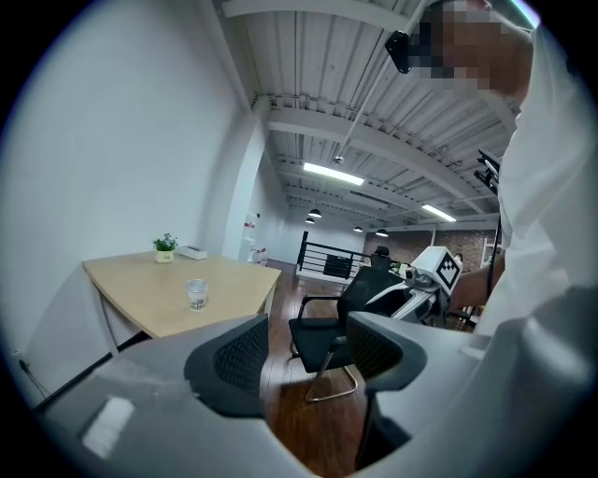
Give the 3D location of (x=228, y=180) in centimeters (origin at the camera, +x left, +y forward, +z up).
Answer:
(84.5, 145.9, 69.6)

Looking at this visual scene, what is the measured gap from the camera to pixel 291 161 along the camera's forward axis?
335.1cm

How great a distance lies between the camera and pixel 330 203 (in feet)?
15.050

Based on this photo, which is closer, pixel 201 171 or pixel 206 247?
pixel 201 171

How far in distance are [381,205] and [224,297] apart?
5.022m

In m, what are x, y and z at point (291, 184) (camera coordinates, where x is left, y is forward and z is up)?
(0.318, 4.587, 1.908)

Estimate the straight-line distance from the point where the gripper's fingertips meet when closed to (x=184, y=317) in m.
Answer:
0.473

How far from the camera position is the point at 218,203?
57.62 inches

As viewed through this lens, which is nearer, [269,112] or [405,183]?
[269,112]

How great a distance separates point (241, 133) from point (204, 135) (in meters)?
0.591

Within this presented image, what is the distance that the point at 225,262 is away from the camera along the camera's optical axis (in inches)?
41.03

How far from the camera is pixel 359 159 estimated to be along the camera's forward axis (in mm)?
2644

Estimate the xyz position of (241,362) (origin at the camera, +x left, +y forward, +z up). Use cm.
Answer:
(3.8, 6.8, -7.7)

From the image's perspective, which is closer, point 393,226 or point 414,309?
point 414,309

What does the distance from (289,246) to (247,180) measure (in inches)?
126.17

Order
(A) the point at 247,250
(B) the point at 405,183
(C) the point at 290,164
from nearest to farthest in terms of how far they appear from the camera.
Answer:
(A) the point at 247,250 → (B) the point at 405,183 → (C) the point at 290,164

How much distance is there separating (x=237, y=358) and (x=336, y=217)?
4.941 meters

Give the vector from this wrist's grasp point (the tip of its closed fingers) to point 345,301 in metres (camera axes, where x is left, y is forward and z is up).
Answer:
(-0.341, 0.937, -0.431)

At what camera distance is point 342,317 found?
3.371 ft

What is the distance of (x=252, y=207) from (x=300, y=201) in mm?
2310

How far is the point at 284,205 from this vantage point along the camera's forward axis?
4.688 meters

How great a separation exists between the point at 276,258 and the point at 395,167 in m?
4.241

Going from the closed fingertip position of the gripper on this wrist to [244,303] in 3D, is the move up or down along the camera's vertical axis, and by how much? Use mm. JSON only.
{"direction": "down", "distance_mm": 215}

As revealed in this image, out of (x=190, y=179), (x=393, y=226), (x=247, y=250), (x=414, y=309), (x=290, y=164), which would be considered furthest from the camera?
(x=393, y=226)

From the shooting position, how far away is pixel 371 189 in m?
3.630

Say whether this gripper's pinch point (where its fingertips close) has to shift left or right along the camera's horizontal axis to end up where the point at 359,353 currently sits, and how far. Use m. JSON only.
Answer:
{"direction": "right", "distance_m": 0.036}

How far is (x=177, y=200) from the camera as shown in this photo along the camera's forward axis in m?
0.955
